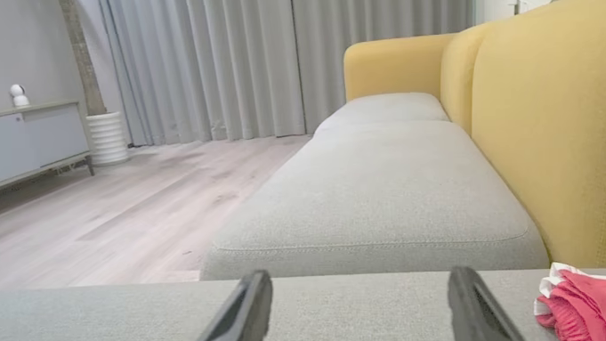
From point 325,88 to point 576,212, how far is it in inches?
137.43

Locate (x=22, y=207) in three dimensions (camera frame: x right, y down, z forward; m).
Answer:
(-1.573, 0.215, 2.624)

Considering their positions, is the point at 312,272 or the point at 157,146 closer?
the point at 312,272

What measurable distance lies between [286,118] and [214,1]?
3.593ft

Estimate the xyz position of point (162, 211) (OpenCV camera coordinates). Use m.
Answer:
(-0.667, 0.201, 2.172)

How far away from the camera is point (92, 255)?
5.659ft

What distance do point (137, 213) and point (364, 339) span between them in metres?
2.041

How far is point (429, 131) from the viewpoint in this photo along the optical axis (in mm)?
1353

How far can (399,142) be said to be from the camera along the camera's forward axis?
1209 millimetres

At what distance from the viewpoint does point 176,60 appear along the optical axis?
13.743 ft

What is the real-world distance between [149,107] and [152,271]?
311.3 centimetres

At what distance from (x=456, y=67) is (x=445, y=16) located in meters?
2.035

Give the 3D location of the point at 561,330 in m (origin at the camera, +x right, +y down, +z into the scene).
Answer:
(0.180, 0.109, 0.273)

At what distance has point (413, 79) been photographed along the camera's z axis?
2.864 m

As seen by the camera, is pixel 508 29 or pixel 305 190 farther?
pixel 508 29

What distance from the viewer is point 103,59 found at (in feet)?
13.660

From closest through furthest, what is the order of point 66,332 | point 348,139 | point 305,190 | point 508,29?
point 66,332 → point 305,190 → point 508,29 → point 348,139

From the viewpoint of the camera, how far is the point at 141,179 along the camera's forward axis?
2.980 meters

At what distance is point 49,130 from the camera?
293.0cm

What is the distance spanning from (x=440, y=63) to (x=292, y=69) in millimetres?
1555

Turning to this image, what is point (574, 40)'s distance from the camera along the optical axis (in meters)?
0.629

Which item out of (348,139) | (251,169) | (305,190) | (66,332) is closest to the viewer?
(66,332)

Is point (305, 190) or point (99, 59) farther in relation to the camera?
point (99, 59)
